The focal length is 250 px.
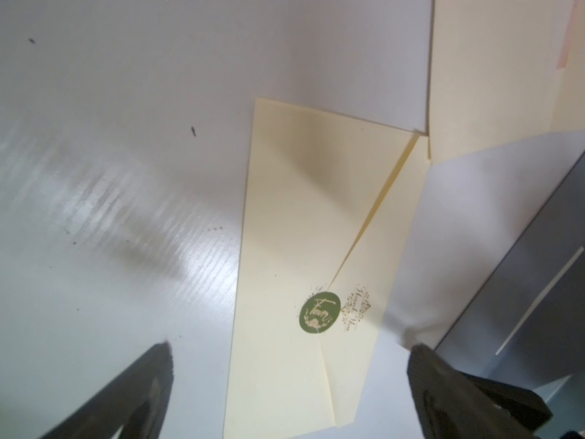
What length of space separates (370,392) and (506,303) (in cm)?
15.4

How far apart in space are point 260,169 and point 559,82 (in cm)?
20.9

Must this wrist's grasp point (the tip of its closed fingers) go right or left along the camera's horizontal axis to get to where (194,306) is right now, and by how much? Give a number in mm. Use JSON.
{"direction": "left", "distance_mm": 54}

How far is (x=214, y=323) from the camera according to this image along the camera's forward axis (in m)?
0.142

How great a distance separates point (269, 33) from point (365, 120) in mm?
61

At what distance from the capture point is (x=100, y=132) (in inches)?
3.86

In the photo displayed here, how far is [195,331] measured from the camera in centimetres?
14.0

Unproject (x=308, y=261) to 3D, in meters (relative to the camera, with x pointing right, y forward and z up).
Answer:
(0.009, 0.148, -0.024)

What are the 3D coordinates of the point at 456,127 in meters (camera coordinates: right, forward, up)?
(0.100, 0.150, 0.053)

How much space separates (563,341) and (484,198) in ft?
0.643

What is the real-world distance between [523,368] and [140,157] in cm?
38.3

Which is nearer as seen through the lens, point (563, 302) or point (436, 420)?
point (436, 420)

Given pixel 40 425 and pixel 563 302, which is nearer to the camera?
pixel 40 425

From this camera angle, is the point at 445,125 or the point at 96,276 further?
the point at 445,125

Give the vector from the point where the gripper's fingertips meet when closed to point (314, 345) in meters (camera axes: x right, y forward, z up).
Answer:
(0.016, 0.076, -0.032)

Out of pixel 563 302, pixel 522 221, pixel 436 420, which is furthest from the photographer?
pixel 563 302

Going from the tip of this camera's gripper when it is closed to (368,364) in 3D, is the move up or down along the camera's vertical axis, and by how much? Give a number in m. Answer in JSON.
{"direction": "down", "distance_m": 0.058}

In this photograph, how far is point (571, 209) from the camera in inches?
8.60

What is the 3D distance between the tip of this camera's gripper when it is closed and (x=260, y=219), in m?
0.063

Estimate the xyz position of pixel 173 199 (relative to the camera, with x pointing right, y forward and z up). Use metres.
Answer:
(-0.056, 0.114, 0.009)

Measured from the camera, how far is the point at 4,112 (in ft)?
0.288

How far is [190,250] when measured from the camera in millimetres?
124

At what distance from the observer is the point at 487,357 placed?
25.8 centimetres

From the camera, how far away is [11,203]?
97 mm

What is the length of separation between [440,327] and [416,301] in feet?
0.152

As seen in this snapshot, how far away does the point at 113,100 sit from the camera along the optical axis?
0.315ft

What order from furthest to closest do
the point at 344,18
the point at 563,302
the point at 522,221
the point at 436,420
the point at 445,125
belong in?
the point at 563,302 → the point at 522,221 → the point at 445,125 → the point at 344,18 → the point at 436,420
